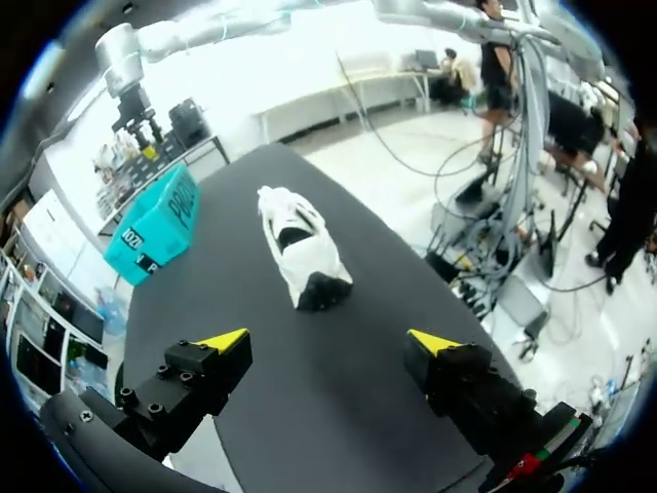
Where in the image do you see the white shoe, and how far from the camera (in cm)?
[303,248], 23.9 cm

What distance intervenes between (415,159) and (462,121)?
1776 millimetres

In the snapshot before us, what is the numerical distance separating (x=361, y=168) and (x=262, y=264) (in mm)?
1888

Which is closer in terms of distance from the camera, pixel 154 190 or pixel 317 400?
pixel 317 400

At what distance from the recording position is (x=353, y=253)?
1.203 ft

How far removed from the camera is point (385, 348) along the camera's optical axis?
252 mm

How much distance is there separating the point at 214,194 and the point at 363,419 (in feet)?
2.606

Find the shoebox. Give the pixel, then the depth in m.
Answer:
[155, 231], 0.432 m

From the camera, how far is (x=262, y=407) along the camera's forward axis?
0.227 meters

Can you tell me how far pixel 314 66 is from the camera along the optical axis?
7.637 feet

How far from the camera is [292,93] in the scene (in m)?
2.470

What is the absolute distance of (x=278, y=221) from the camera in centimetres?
32.8

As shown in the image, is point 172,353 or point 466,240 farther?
point 466,240

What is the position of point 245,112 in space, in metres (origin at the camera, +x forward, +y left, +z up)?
(2.392, 1.155, 1.931)

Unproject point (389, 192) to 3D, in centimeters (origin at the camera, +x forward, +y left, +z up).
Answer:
(167.1, -48.9, 48.2)

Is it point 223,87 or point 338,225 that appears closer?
point 338,225

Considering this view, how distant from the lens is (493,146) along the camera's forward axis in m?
0.873

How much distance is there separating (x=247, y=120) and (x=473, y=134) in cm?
315.8

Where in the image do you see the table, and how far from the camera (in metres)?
(309, 412), 0.215 metres

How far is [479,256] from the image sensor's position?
940 mm
